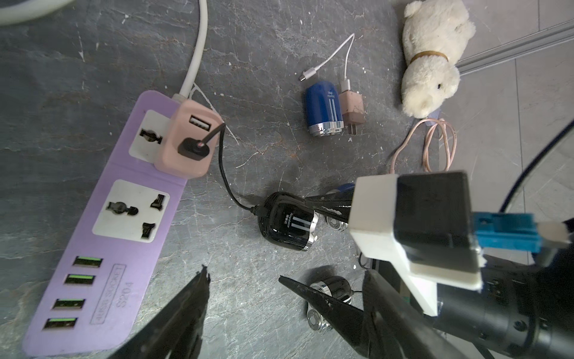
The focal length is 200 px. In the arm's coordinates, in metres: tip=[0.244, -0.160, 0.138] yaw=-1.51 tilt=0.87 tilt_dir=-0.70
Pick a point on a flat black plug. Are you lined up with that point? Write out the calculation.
Flat black plug: at (192, 148)
Where the gripper would land if it went straight down: (203, 241)
Gap right in the image ≈ -0.034 m
Gap up in the image ≈ 0.064 m
Image right, in the arm's axes = (cos(yaw), sin(yaw)) = (cos(-1.51), sin(-1.51)) = (0.061, -0.998)
Image up, in the arm's axes = (-sin(yaw), cos(yaw)) = (0.998, 0.061)
Move = gap right × image right + gap up × image up = -0.034 × (0.061, -0.998) + 0.064 × (0.998, 0.061) = (0.062, 0.038) m
New position = tip + move = (0.244, -0.160) + (0.062, 0.038) = (0.306, -0.122) m
Length of the move = √(0.062² + 0.038²) = 0.073 m
Lined up (within 0.02 m)? 0.073 ≥ 0.02, so no
